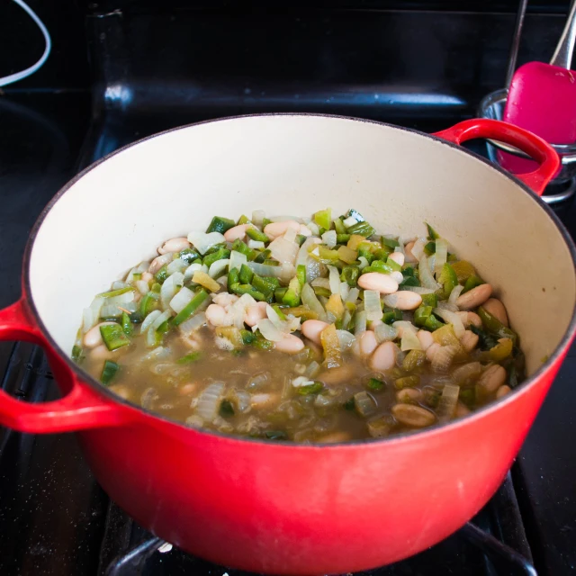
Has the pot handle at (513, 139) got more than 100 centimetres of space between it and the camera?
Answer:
no
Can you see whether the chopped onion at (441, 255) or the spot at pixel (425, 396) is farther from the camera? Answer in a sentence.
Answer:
Checking the chopped onion at (441, 255) against the spot at pixel (425, 396), the farther from the camera turns out to be the chopped onion at (441, 255).
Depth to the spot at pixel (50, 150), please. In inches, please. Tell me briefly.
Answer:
The spot at pixel (50, 150) sits 27.5 inches from the camera.
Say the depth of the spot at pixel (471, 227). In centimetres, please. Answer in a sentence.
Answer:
In camera coordinates, the spot at pixel (471, 227) has a depth of 53.6 centimetres.
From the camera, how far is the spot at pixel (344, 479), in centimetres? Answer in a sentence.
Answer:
From where the picture was taken, the spot at pixel (344, 479) is about 36.9 centimetres away.
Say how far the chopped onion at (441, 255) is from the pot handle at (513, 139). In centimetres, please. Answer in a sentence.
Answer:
A string stretched from the chopped onion at (441, 255) to the pot handle at (513, 139) would measure 7.6 centimetres.
